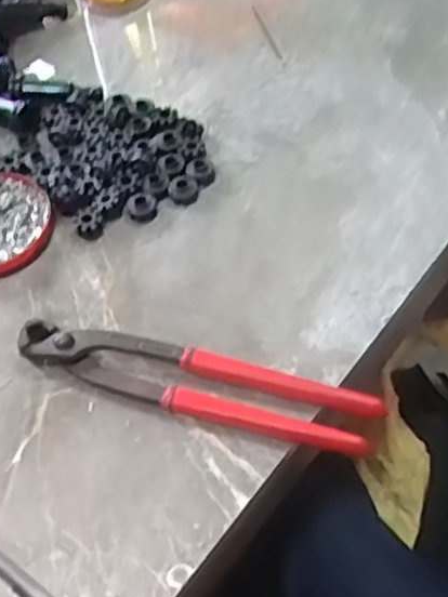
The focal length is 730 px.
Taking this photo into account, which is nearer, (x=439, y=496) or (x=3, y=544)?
(x=3, y=544)

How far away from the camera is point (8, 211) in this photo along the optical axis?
48.7 centimetres

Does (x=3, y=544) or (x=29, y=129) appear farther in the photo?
(x=29, y=129)

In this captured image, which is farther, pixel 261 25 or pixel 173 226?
pixel 261 25

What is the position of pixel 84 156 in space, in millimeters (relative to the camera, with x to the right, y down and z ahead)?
(-94, -97, 505)

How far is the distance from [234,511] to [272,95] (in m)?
0.314

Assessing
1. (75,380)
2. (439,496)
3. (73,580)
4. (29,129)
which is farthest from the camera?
(439,496)

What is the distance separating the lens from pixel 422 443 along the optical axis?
1.933 feet

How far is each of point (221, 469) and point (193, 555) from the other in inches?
1.79

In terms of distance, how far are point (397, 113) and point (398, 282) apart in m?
0.148

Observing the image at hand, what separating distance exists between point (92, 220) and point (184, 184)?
65 mm

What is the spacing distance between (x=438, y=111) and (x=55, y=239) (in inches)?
10.99

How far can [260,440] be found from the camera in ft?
1.251

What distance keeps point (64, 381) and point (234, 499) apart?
11.9cm

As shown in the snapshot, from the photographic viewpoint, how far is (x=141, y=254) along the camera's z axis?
465mm

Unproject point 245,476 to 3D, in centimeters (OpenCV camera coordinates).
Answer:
(1.1, 9.1, 37.1)

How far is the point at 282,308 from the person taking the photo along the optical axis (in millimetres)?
431

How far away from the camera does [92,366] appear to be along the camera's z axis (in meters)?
0.416

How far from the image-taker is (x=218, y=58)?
0.571 m

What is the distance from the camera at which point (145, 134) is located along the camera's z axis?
1.686ft

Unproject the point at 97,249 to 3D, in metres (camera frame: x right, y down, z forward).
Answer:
(-0.080, -0.031, 0.469)

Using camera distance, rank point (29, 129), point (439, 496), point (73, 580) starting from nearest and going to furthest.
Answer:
point (73, 580) → point (29, 129) → point (439, 496)

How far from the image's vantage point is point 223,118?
0.535m
